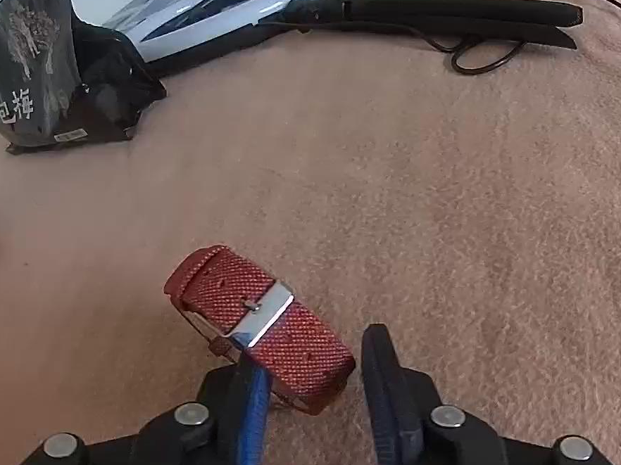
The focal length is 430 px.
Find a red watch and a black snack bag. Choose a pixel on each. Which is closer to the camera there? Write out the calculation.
Red watch: at (239, 307), depth ≈ 10.5 cm
Black snack bag: at (51, 78), depth ≈ 29.2 cm
Compare the depths: 10.5 < 29.2
Closer: red watch
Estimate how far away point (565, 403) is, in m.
0.103
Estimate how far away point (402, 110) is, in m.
0.222
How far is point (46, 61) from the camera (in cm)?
28.8
